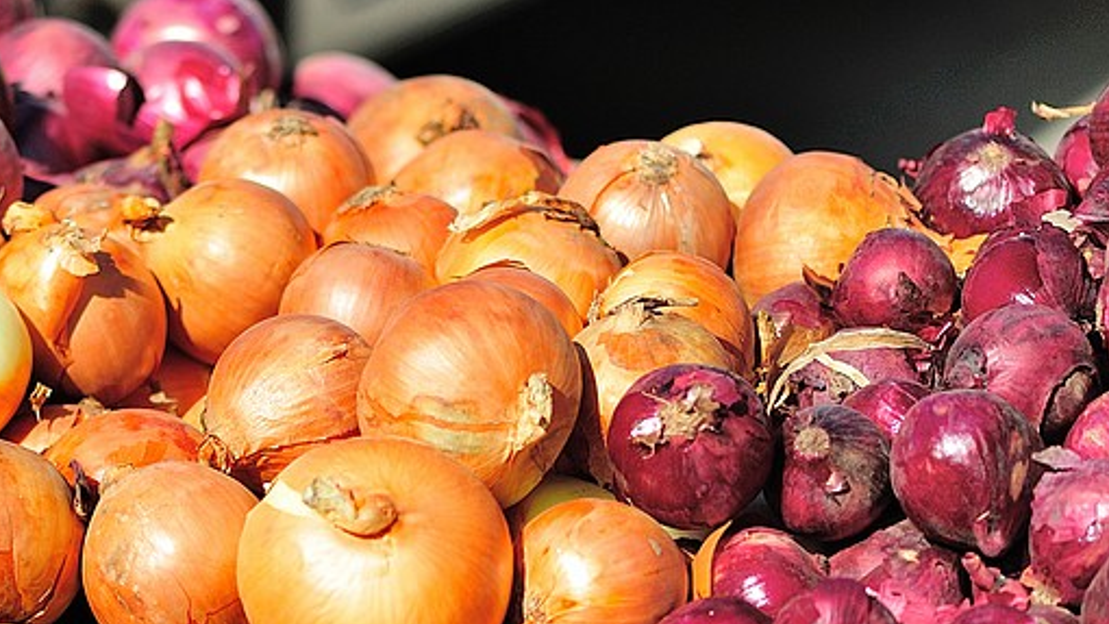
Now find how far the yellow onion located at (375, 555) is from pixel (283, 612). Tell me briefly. Roughly 0.034 m.
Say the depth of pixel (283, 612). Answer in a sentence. I'd say 1.022 m.
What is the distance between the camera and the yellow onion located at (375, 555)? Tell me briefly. About 1.012 m from the camera.
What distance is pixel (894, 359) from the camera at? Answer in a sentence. Pixel (894, 359) sits about 1.077 m away.
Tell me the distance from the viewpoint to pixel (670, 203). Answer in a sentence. Pixel (670, 203) sits about 1.180 m away.
